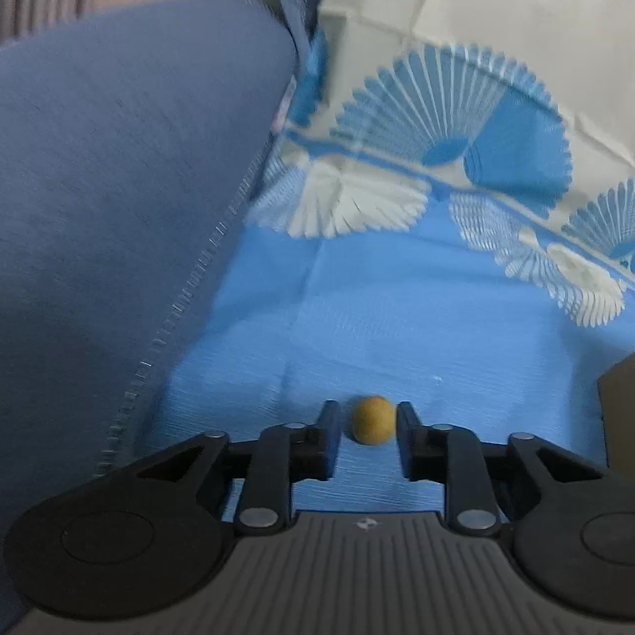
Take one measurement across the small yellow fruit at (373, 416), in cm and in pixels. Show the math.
Actual size ≈ 2.9 cm
Edge pixels: (372, 445), (374, 395)
Size in the image = √((374 - 372)² + (445 - 395)²) = 50 px
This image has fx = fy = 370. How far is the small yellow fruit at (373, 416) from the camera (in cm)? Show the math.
Depth = focal length · actual size / size in the image = 370 · 2.9 / 50 = 21.5 cm
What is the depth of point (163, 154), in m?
0.126
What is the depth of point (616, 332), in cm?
36.8
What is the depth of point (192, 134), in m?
0.146
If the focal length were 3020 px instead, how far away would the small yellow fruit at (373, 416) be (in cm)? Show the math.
Depth = focal length · actual size / size in the image = 3020 · 2.9 / 50 = 175.2 cm
